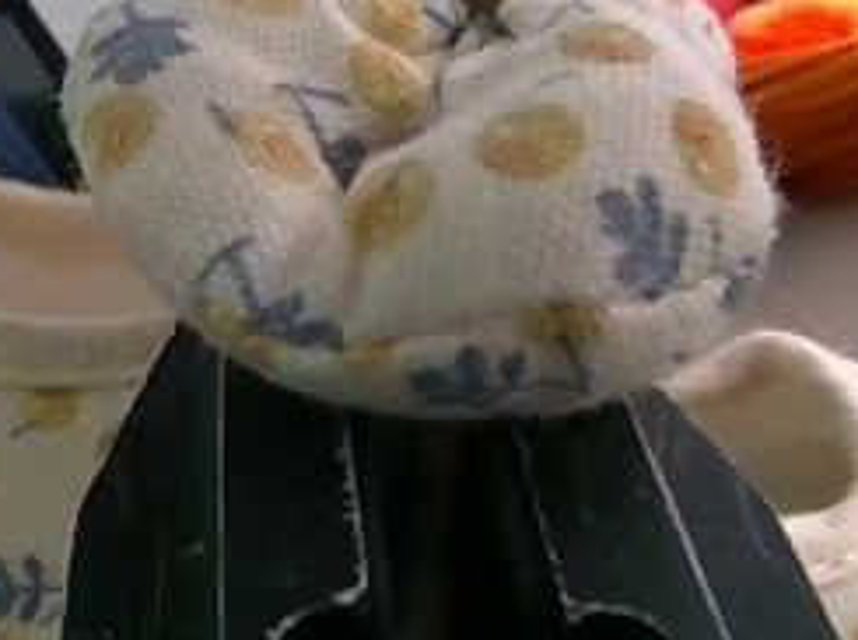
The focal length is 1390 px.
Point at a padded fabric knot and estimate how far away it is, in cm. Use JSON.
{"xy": [439, 180], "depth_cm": 6.8}
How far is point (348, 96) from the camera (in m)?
0.080
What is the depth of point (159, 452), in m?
0.071
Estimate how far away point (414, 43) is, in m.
0.086
